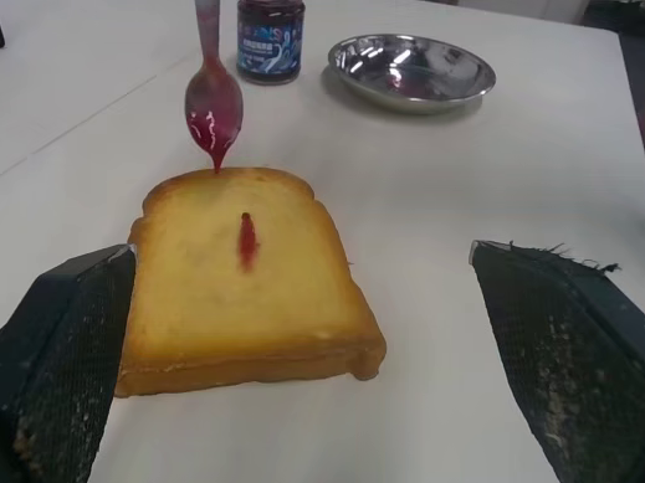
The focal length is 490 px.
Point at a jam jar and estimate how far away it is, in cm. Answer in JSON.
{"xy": [271, 25], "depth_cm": 39.0}
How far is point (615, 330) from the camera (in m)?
0.062
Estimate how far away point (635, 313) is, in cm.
6.4
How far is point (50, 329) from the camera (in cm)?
6.4
